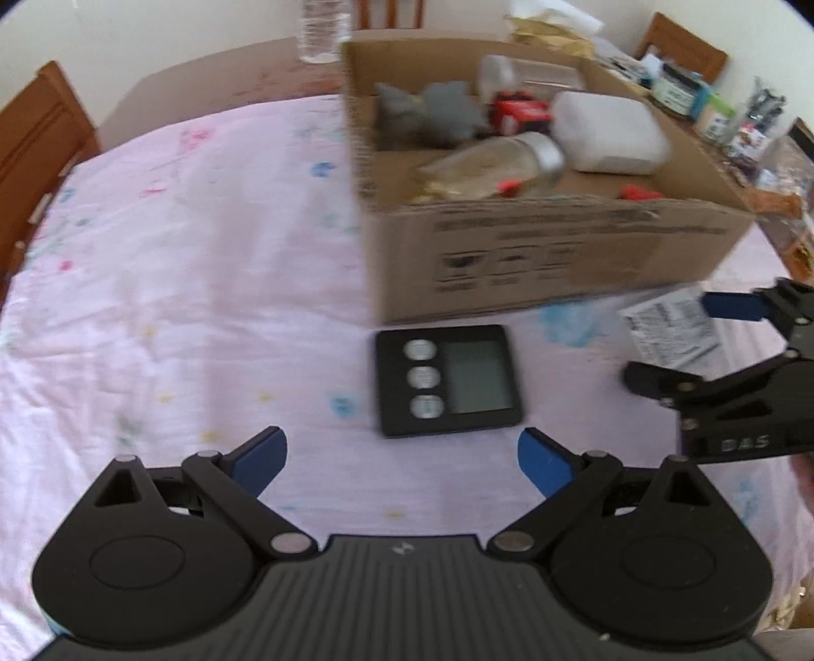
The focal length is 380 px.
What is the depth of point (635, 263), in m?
0.175
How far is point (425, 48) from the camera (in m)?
0.256
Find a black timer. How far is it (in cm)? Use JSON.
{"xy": [439, 380], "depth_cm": 17.0}
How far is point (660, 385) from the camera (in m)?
0.149
